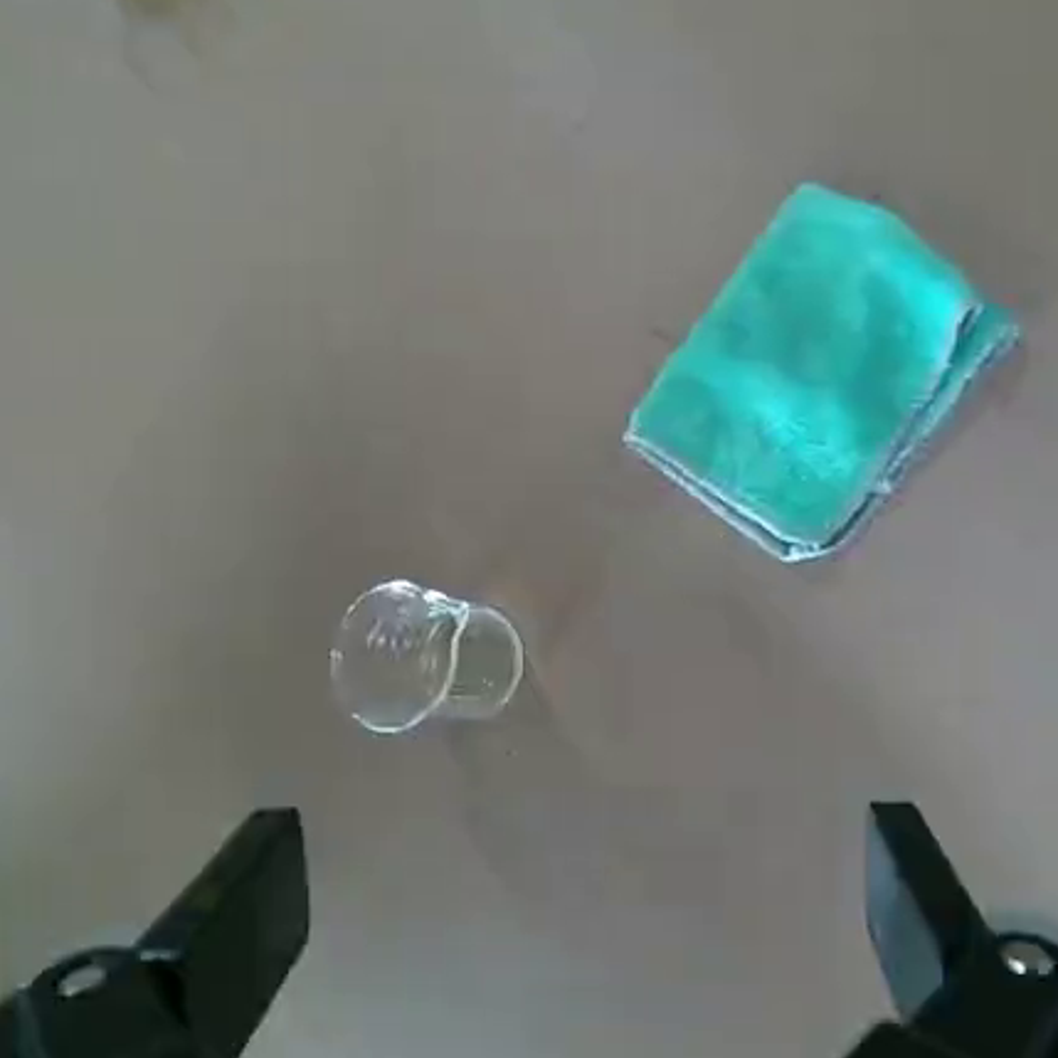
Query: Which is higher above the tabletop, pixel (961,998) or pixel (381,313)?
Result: pixel (961,998)
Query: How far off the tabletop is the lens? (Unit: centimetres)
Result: 41.5
